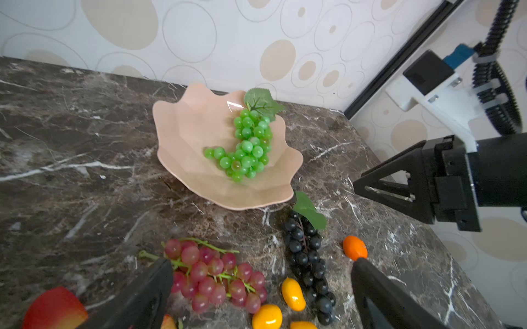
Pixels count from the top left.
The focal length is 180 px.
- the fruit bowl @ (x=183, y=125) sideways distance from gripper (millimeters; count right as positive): -132
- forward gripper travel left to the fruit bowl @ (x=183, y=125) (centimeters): 25.4
